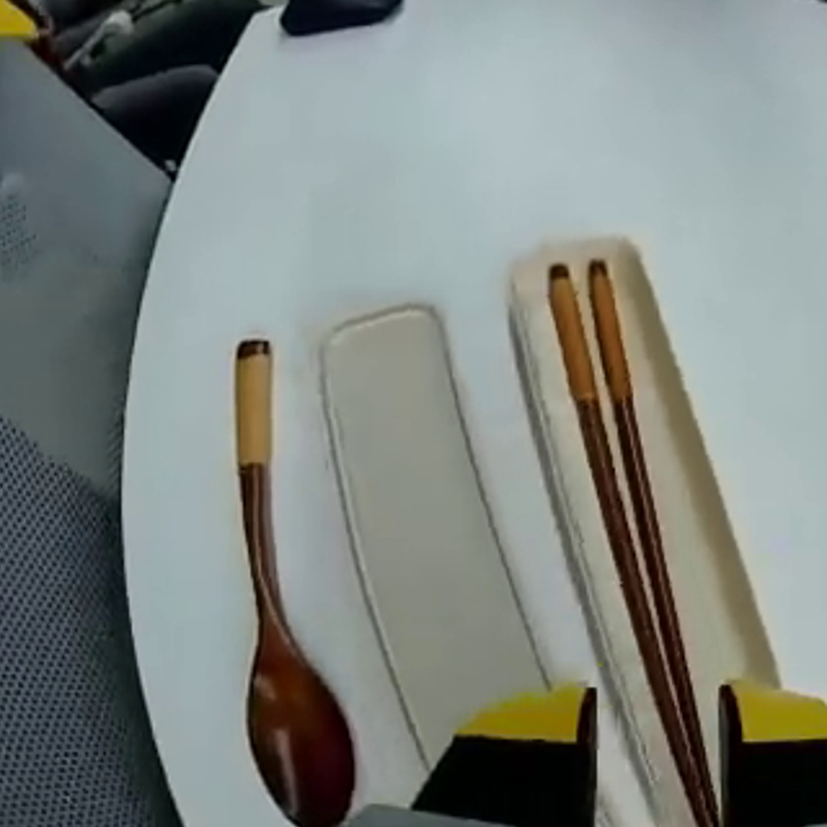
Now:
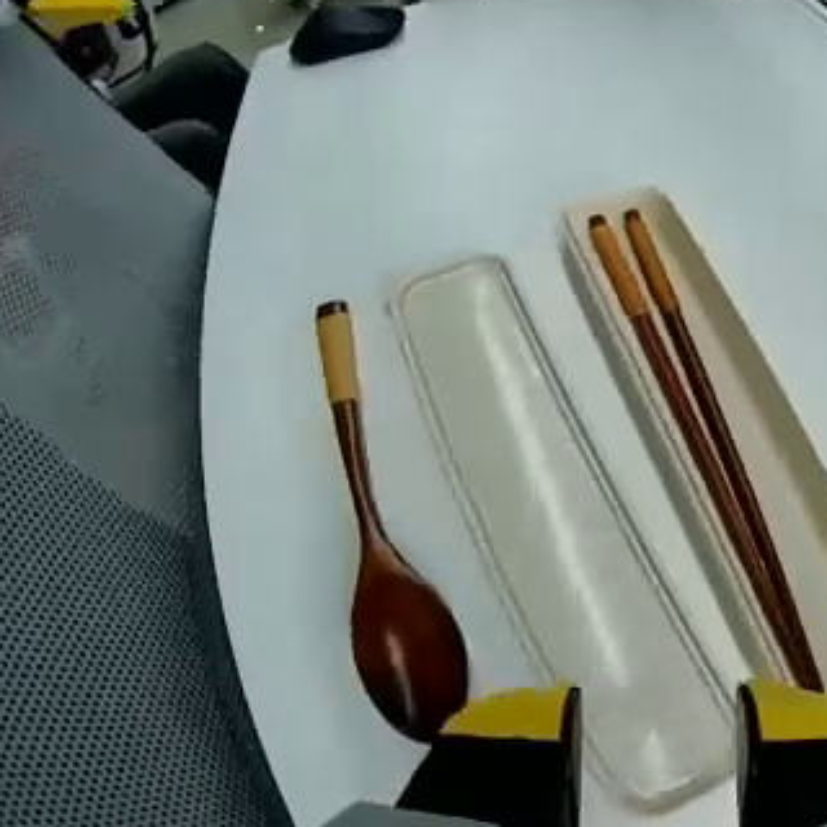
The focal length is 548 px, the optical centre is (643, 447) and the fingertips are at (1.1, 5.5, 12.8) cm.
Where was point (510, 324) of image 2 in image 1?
[437, 390]
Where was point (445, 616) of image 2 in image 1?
[334, 710]
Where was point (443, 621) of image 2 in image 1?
[332, 715]
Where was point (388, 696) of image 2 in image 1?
[277, 784]
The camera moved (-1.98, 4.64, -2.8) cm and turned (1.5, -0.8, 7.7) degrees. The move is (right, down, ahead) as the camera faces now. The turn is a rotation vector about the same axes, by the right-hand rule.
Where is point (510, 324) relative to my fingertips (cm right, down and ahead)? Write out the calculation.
In image 1: (437, 390)
Lens distortion: small
Without the rotation = (437, 390) rotated by (-1.5, 0.8, -7.7) degrees = (441, 432)
Shift in y = 432 − 324 = 108 px
Pixels from centre = 432 − 447 = -15 px
Depth = (focal length × move down − pixels from centre × move ahead) / shift = (548 × 4.64 − (-15) × (-2.8)) / 108 = (2542.72 − 42) / 108 = 2500.72 / 108 = 23.2 cm
Right of the camera ≈ -5.8 cm
Down from the camera ≈ -5.4 cm
From the fingertips = (right, down, depth) − fingertips = (-5.8, -5.4, 23.2) − (1.1, 5.5, 12.8) = (-6.9, -10.9, 10.4) cm
Between the fingers? no
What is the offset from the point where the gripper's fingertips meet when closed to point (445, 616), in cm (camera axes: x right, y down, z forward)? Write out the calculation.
In image 1: (334, 710)
Lens distortion: too large to triangulate
Depth by eye ≈ 17.0 cm
Right of the camera ≈ -6.7 cm
Down from the camera ≈ 5.7 cm
From the fingertips = (right, down, depth) − fingertips = (-6.7, 5.7, 17.0) − (1.1, 5.5, 12.8) = (-7.8, 0.2, 4.2) cm
Between the fingers? no
